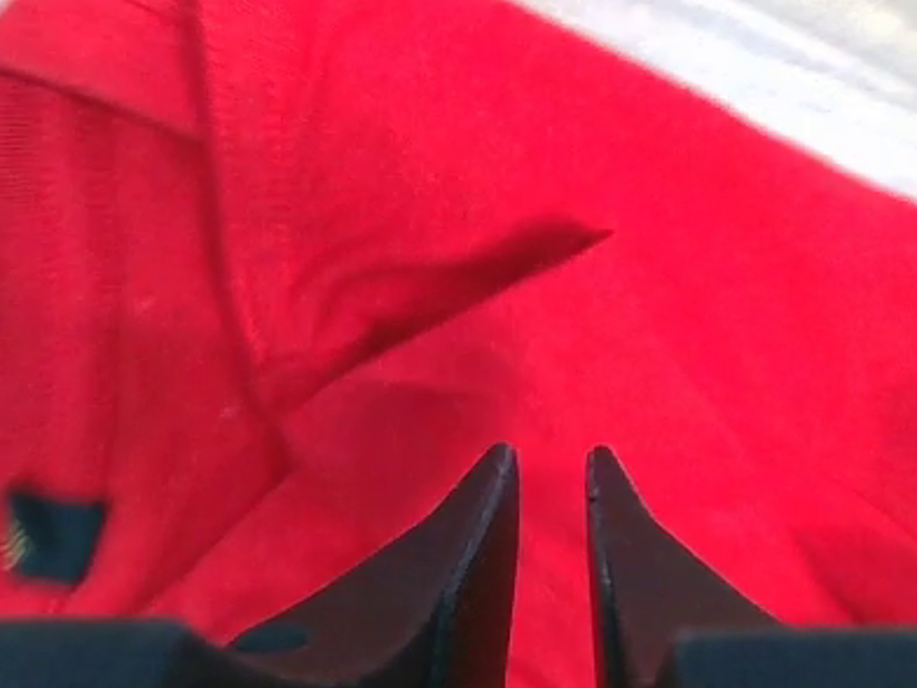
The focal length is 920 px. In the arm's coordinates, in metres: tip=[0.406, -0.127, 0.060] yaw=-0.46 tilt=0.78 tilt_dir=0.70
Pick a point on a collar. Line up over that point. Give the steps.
Collar: at (92, 62)
Going straight down, the gripper lands at: (487, 416)
Offset right in the image ≈ -0.065 m
Offset up in the image ≈ 0.066 m
Image right, in the arm's axes = (cos(yaw), sin(yaw)) = (cos(-0.46), sin(-0.46)) = (0.896, -0.444)
Image up, in the arm's axes = (-sin(yaw), cos(yaw)) = (0.444, 0.896)
Move = offset right × image right + offset up × image up = -0.065 × (0.896, -0.444) + 0.066 × (0.444, 0.896) = (-0.029, 0.088) m
New position = tip + move = (0.406, -0.127) + (-0.029, 0.088) = (0.377, -0.039) m
Distance to move = √((-0.029)² + 0.088²) = 0.093 m
Lined up to begin with (within 0.02 m)? 0.093 ≥ 0.02, so no
